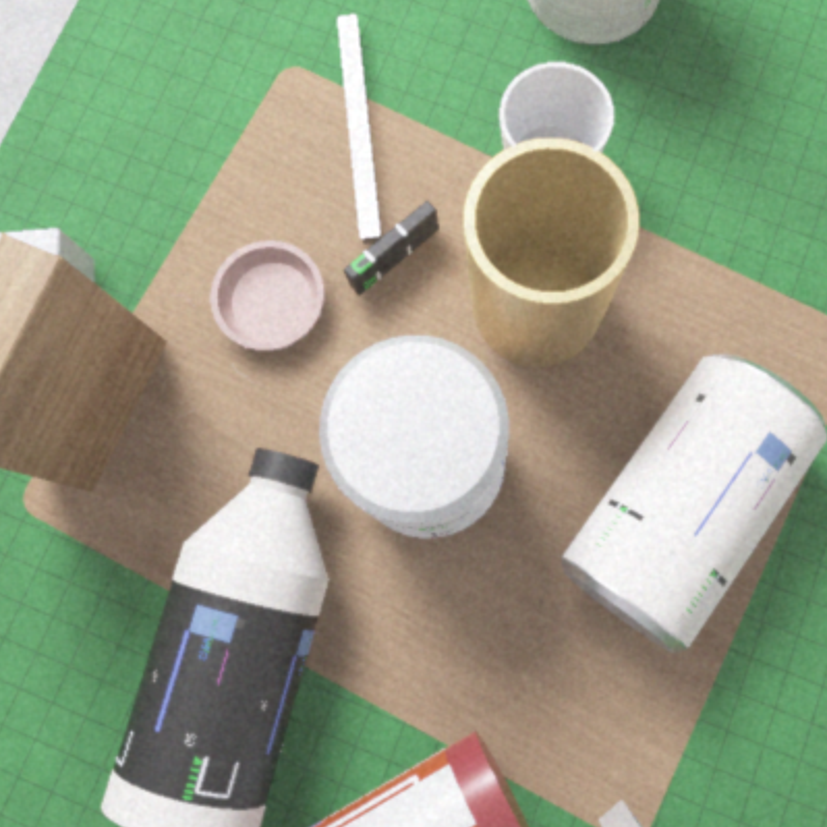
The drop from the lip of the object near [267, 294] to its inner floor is 12 mm.
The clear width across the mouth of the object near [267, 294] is 50 mm.
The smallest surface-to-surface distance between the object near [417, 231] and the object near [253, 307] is 12 mm.
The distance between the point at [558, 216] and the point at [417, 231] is 73 mm.
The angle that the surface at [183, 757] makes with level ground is 2°.
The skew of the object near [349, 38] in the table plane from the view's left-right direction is 84°.
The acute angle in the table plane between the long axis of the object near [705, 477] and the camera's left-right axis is 53°.
